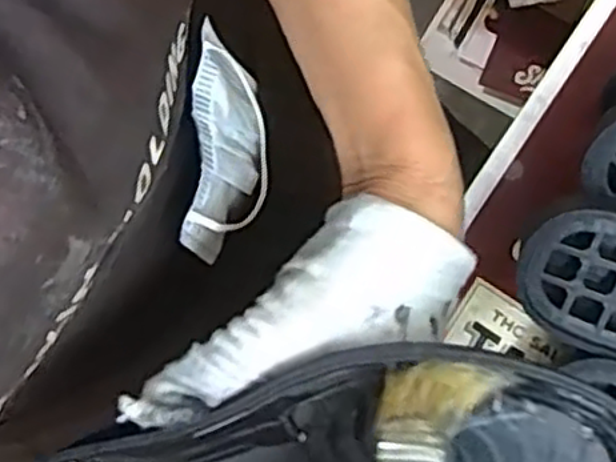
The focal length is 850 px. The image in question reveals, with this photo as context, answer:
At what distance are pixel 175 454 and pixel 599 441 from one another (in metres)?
0.13

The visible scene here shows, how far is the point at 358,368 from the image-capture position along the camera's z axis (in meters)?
0.26

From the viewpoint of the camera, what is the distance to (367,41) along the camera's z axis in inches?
11.89

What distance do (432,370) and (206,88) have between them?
158mm

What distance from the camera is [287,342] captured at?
273 mm

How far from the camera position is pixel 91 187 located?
219 millimetres

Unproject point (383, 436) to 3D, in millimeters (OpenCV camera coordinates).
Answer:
(22, 58, 242)

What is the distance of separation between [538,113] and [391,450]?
0.23m

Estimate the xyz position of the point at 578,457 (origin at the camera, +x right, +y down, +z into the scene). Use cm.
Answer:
(7.9, 6.6, 24.8)

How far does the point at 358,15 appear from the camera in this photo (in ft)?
0.99

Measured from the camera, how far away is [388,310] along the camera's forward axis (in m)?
0.27

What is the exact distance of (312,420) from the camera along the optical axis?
274 millimetres

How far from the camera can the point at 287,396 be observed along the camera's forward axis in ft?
0.89

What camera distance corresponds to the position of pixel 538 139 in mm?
467

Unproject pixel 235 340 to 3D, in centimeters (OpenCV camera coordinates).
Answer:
(-2.3, 3.5, 27.6)
